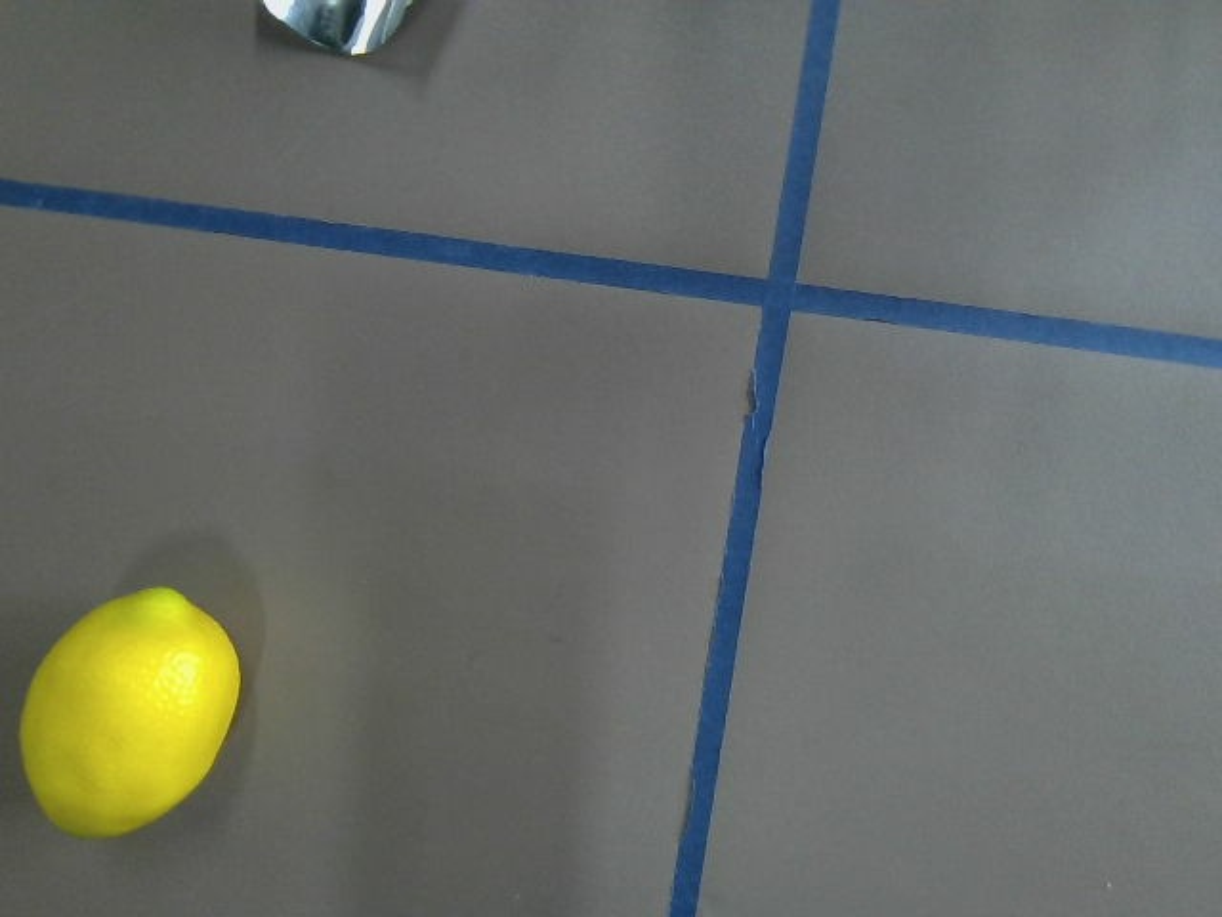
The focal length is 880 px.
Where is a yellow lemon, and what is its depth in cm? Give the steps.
Location: (128, 711)
Opposite edges: (56, 642), (198, 784)
Apparent size = √((198 - 56)² + (784 - 642)²) = 201 px
True size ≈ 6.8 cm
Depth = focal length · true size / apparent size = 880 · 6.8 / 201 = 29.8 cm
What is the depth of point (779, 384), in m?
0.325
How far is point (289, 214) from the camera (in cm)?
33.7
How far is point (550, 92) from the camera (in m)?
0.328
